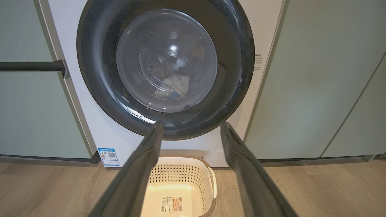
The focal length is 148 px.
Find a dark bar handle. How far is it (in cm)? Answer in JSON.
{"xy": [30, 65], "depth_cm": 42.2}
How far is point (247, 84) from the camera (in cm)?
41.9
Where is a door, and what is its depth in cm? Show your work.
Pixel: (238, 60)
Opposite edges: (80, 70), (253, 70)
Span in the image = 253 − 80 = 173 px
Physical span ≈ 46.8 cm
Distance = focal length × physical span / span in the image = 148 × 46.8 / 173 = 40.0 cm
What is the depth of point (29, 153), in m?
0.617
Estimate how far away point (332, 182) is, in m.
0.661
